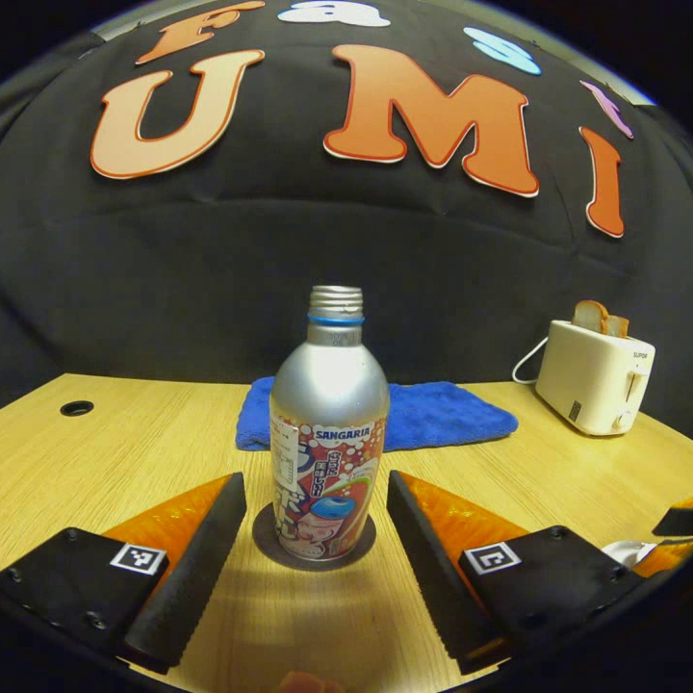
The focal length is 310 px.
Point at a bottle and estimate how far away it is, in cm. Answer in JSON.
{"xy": [329, 388], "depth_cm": 13.5}
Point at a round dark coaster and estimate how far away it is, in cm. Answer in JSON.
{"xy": [265, 523], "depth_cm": 20.7}
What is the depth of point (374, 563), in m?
0.170
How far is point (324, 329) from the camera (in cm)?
14.3
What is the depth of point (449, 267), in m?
0.424
